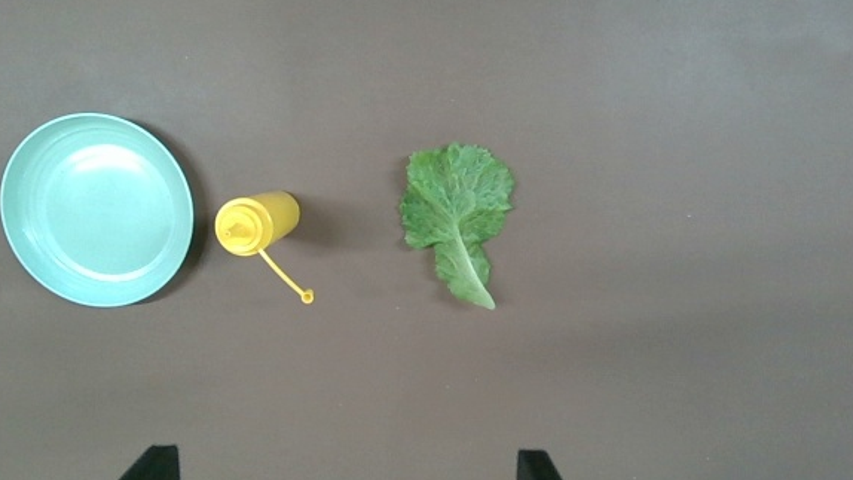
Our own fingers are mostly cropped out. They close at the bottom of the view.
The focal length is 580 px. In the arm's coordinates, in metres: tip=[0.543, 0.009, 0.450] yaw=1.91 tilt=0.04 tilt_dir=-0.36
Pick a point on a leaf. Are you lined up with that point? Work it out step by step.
Leaf: pixel (455, 202)
Where the gripper would land: (387, 248)
Error right in the picture ≈ 0.070 m
Error up in the picture ≈ 0.049 m
Picture right, in the arm's axes = (cos(yaw), sin(yaw)) = (cos(1.91), sin(1.91)) = (-0.333, 0.943)
Picture up, in the arm's axes = (-sin(yaw), cos(yaw)) = (-0.943, -0.333)
Move = error right · picture right + error up · picture up = 0.070 · (-0.333, 0.943) + 0.049 · (-0.943, -0.333) = (-0.070, 0.050) m
Target = tip + move = (0.543, 0.009) + (-0.070, 0.050) = (0.473, 0.059) m
Distance to move = √((-0.070)² + 0.050²) = 0.086 m
Lined up (within 0.02 m)? 0.086 ≥ 0.02, so no
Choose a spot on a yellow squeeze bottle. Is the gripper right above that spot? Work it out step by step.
Yellow squeeze bottle: pixel (250, 222)
Where the gripper would land: (387, 248)
Error right in the picture ≈ -0.105 m
Error up in the picture ≈ 0.043 m
Picture right, in the arm's axes = (cos(yaw), sin(yaw)) = (cos(1.91), sin(1.91)) = (-0.333, 0.943)
Picture up, in the arm's axes = (-sin(yaw), cos(yaw)) = (-0.943, -0.333)
Move = error right · picture right + error up · picture up = -0.105 · (-0.333, 0.943) + 0.043 · (-0.943, -0.333) = (-0.006, -0.113) m
Target = tip + move = (0.543, 0.009) + (-0.006, -0.113) = (0.537, -0.104) m
Distance to move = √((-0.006)² + (-0.113)²) = 0.113 m
Lined up (within 0.02 m)? 0.113 ≥ 0.02, so no
